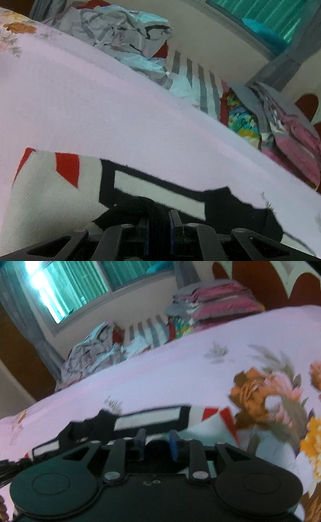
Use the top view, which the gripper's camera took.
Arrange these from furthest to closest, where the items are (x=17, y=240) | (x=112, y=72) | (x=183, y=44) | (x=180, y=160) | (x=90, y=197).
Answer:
(x=183, y=44)
(x=112, y=72)
(x=180, y=160)
(x=90, y=197)
(x=17, y=240)

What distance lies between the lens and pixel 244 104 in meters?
1.123

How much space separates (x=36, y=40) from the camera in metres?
0.288

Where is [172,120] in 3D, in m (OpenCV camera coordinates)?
(0.017, -0.015, 0.319)

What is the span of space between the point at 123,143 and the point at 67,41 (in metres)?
0.231

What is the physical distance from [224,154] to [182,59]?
1.287 meters

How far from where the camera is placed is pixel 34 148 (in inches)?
6.98

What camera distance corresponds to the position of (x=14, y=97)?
0.200 metres

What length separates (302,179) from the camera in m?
0.879

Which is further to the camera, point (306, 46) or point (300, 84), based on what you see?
point (300, 84)

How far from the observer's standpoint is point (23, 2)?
1.214 meters

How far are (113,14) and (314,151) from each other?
4.047ft

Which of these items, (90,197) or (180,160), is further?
(180,160)

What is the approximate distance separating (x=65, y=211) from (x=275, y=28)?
1.955 metres

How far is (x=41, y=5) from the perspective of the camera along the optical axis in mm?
1230

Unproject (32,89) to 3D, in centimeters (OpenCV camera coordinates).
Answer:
(-15.0, -5.4, 22.2)

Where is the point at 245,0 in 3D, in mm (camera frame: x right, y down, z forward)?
(668, -1076, 1418)

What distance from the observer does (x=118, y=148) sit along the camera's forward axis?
22.7 centimetres

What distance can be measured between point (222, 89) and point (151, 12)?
0.768 m

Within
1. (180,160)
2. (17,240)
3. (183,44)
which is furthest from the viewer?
(183,44)

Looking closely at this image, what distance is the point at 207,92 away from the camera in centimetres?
130.7

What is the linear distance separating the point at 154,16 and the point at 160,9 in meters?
0.280
